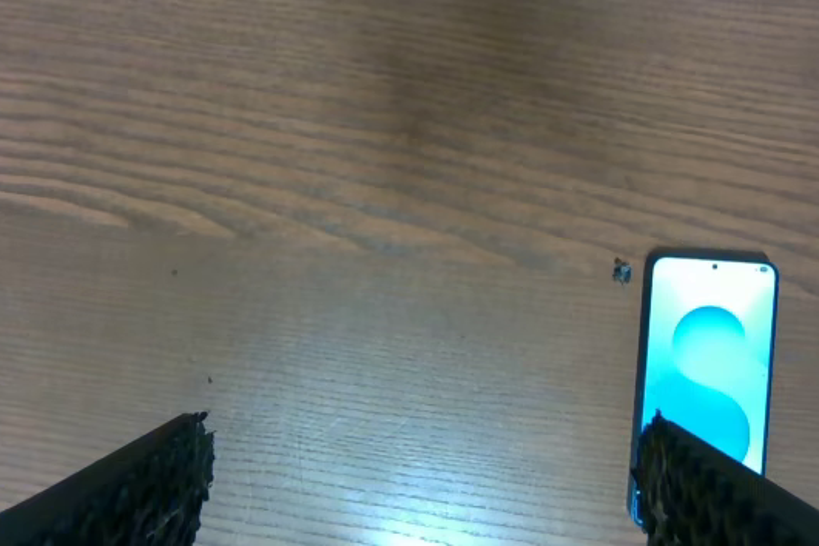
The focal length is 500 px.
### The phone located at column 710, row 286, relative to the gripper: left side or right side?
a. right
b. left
a

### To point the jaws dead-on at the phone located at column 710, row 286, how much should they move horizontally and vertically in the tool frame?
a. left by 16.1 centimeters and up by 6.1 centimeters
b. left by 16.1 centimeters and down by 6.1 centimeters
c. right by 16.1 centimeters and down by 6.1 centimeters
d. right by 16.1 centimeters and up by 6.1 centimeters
c

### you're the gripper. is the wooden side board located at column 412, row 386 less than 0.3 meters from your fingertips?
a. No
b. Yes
b

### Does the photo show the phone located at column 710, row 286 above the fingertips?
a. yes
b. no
a

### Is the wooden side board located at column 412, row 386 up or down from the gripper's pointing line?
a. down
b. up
a

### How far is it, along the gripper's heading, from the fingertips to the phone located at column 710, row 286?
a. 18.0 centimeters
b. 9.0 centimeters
a

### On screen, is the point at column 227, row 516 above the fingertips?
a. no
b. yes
a

